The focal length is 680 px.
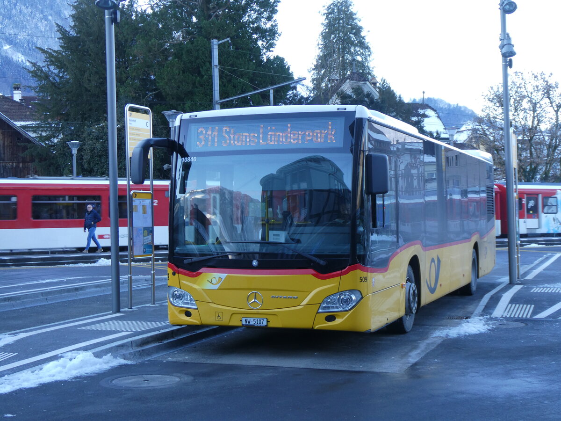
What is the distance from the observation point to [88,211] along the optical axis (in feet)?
79.6

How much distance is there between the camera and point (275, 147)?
7.79 metres

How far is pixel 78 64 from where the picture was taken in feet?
160

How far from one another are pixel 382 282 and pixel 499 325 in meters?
2.97

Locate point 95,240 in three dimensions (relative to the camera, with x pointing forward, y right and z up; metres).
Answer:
(25.03, -6.78, -1.10)

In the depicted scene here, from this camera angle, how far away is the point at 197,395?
20.4 feet

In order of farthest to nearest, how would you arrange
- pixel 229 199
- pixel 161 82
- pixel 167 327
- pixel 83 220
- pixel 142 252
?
pixel 161 82, pixel 83 220, pixel 142 252, pixel 167 327, pixel 229 199

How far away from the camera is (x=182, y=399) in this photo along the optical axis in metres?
6.04

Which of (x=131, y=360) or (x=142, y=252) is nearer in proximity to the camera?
(x=131, y=360)

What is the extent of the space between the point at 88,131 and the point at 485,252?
36635mm

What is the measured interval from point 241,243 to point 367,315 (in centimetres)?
161

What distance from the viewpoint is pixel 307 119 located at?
781cm

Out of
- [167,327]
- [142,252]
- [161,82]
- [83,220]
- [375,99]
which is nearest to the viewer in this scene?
[167,327]

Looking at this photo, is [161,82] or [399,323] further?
[161,82]

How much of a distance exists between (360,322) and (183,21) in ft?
127

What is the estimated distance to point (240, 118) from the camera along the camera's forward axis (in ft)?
26.4

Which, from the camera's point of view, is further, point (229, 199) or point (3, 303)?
point (3, 303)

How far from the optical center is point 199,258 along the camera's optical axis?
7.85m

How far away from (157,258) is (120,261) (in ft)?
4.51

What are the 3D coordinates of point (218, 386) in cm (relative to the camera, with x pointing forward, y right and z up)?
(652, -59, -168)

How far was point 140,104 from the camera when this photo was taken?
143ft

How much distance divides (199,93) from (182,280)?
34.2 metres

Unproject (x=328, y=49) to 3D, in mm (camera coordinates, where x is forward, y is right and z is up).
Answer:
(61625, 4356, 14499)
